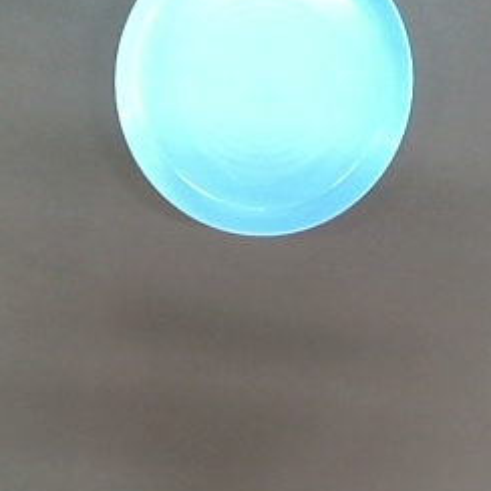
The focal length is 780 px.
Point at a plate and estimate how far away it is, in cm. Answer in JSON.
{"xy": [264, 67], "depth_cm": 49.4}
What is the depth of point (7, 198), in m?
0.527
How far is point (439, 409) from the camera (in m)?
0.591
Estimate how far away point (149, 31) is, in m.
0.480
